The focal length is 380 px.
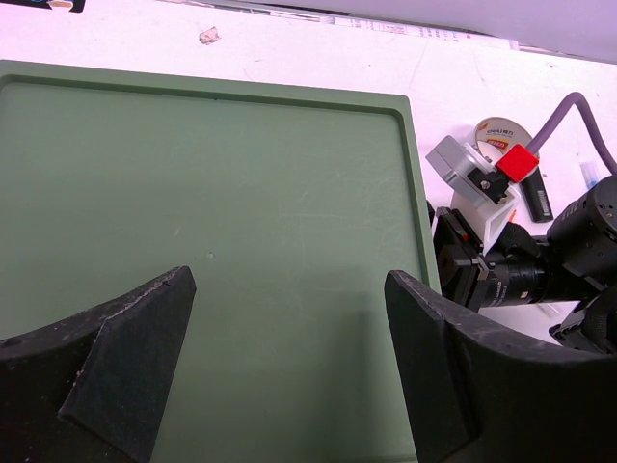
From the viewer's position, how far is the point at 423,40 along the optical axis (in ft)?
1.787

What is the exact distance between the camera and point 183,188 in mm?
169

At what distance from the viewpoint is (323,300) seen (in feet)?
0.527

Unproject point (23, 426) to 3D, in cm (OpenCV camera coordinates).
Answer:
(-4.7, 3.3, 6.4)

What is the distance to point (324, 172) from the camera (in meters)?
0.183

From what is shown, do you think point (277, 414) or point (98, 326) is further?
point (277, 414)

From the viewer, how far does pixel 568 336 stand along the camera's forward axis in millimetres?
289

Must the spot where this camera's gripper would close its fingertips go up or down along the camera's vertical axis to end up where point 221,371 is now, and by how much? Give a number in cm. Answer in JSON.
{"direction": "down", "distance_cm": 3.6}

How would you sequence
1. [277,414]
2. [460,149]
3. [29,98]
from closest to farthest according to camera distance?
1. [277,414]
2. [29,98]
3. [460,149]

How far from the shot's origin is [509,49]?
0.571 m

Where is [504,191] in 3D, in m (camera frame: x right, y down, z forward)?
(0.131, -0.028, 0.243)

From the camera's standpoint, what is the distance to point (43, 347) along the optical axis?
2.83 inches

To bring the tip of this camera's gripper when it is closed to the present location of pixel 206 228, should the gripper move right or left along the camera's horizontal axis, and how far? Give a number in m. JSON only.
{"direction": "left", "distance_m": 0.036}

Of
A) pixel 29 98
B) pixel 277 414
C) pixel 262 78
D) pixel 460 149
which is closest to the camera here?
pixel 277 414

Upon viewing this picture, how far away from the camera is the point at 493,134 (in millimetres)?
477

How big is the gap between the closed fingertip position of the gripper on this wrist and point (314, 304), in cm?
1.9

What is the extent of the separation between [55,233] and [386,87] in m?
0.450

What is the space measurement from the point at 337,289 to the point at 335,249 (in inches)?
0.72

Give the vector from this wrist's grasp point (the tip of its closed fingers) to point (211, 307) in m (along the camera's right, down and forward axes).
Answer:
(-0.031, 0.012, 0.003)

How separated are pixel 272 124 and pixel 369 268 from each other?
0.279 feet

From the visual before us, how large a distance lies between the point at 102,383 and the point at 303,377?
0.267ft

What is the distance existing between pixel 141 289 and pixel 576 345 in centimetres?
31.6

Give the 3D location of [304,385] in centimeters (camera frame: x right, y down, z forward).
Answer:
(0.1, 5.9, 14.8)

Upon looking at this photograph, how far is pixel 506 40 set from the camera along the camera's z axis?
0.590 m

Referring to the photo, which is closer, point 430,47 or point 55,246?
point 55,246

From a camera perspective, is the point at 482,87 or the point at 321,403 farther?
the point at 482,87

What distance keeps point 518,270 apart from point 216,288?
0.788ft
